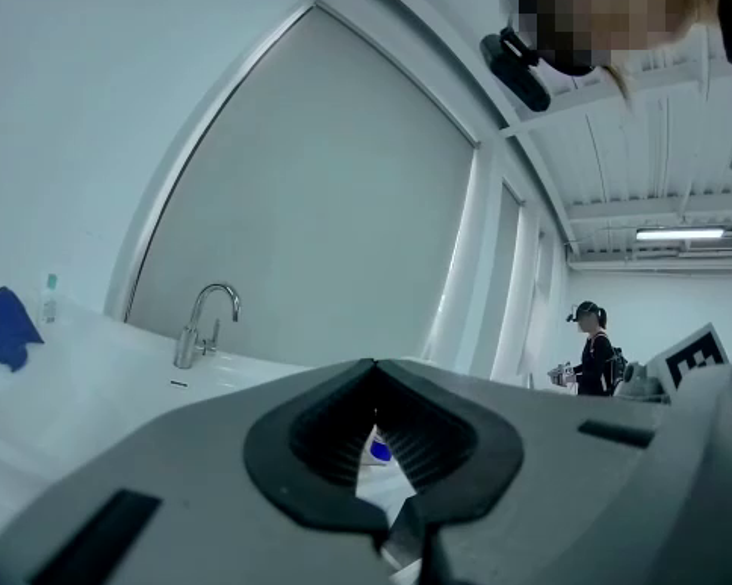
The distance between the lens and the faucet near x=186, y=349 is 0.521 m.
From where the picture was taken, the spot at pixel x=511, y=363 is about 2.058 m away.
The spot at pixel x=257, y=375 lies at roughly 0.665 m from the camera.
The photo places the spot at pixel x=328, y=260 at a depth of 0.994 m.
